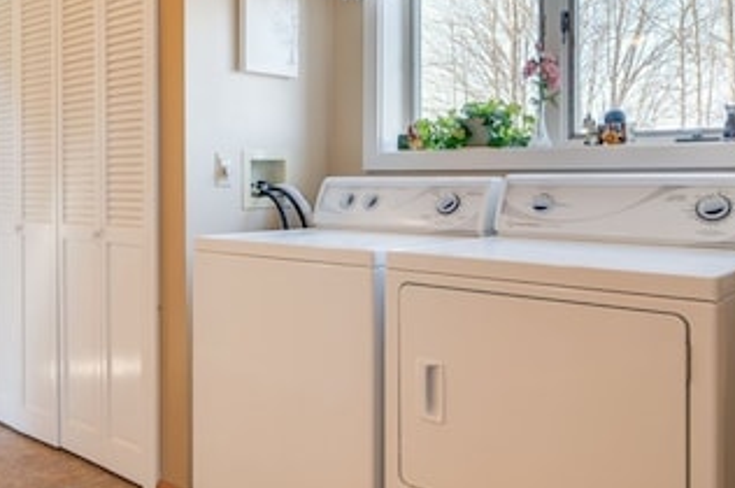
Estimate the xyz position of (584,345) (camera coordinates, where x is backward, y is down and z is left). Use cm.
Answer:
(-157, 20, -42)

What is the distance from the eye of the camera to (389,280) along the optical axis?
1.83m

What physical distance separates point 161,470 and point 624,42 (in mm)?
2083

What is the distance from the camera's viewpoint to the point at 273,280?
203 centimetres

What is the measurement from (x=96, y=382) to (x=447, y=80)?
178cm

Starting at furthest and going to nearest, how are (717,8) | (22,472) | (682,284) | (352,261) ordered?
(22,472), (717,8), (352,261), (682,284)

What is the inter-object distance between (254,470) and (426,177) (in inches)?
45.1

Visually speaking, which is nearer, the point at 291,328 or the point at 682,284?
the point at 682,284

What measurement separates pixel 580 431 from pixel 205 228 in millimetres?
1373

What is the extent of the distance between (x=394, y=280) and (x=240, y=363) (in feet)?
1.95

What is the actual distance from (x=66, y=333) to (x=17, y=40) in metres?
1.30

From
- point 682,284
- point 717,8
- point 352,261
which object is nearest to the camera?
point 682,284

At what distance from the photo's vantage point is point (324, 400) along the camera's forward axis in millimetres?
1955

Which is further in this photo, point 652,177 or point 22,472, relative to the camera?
point 22,472

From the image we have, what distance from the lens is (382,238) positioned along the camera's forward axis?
230 centimetres

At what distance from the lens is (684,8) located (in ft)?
7.72

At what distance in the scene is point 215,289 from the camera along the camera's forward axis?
7.15 feet

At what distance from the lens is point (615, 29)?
8.11 feet

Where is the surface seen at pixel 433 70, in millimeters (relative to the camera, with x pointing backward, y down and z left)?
(-2866, -663, -239)

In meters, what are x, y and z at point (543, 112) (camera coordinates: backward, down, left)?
(-2.58, -0.44, -0.57)

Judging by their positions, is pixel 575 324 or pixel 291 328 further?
pixel 291 328

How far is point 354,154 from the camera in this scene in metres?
2.90

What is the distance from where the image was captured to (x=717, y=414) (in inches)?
57.8
